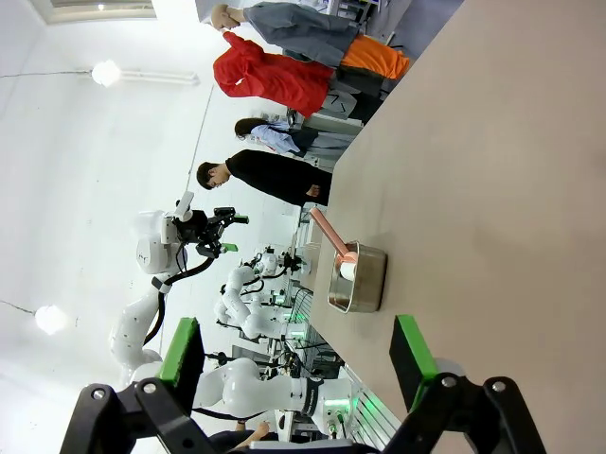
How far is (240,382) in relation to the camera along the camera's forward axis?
0.919m

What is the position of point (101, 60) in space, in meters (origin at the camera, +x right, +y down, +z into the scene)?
(-2.802, -2.389, 3.735)

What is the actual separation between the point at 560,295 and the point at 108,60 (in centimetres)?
519.5

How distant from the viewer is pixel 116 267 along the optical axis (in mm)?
4071

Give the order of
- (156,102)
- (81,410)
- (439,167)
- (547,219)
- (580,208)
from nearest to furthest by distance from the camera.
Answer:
1. (81,410)
2. (580,208)
3. (547,219)
4. (439,167)
5. (156,102)

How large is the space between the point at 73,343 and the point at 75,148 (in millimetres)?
2644

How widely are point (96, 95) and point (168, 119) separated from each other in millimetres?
1182

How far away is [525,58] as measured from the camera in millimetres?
264

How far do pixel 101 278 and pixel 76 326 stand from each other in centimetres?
78.1

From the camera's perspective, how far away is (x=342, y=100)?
230.3 centimetres

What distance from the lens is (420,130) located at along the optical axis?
522mm

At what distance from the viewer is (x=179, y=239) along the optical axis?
86.3 cm

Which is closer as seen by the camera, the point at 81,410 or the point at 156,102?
the point at 81,410

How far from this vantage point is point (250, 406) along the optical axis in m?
0.923

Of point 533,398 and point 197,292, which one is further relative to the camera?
point 197,292

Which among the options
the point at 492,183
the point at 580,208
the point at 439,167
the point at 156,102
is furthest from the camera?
the point at 156,102

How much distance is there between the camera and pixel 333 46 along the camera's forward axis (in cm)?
186.1

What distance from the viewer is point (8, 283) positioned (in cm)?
332.9

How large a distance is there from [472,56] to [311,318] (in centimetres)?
98.3

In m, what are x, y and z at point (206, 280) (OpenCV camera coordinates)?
(-1.361, 0.665, 4.631)

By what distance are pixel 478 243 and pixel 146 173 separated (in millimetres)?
4715

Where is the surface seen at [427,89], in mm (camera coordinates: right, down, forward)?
(204, -238, 512)

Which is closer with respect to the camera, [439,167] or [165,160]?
[439,167]
